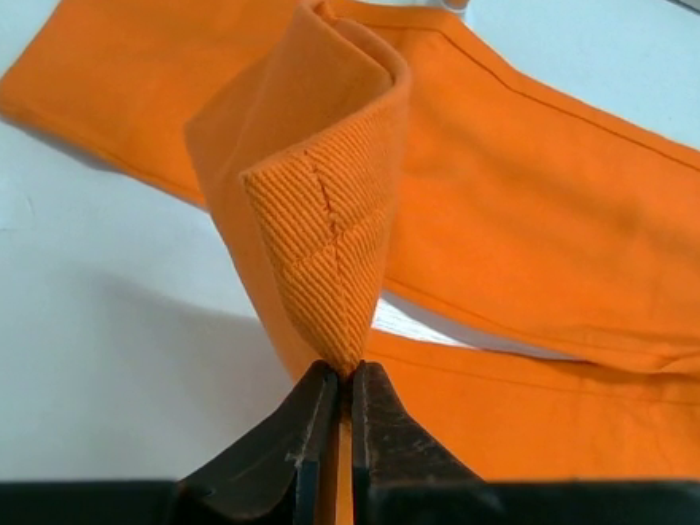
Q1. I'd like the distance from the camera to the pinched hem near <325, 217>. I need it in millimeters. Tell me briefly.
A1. In this image, the depth of the pinched hem near <325, 217> is roughly 128 mm.

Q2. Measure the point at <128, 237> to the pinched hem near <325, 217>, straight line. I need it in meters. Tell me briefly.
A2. As the crow flies, the point at <128, 237> to the pinched hem near <325, 217> is 0.341 m.

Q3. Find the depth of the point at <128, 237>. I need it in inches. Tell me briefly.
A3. In this image, the depth of the point at <128, 237> is roughly 17.1 in.

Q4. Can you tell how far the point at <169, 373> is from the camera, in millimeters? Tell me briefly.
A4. The point at <169, 373> lies at roughly 411 mm from the camera.

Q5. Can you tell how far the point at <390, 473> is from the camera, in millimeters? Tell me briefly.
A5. Measured from the camera, the point at <390, 473> is 79 mm away.

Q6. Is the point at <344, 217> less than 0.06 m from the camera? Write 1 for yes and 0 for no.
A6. 0

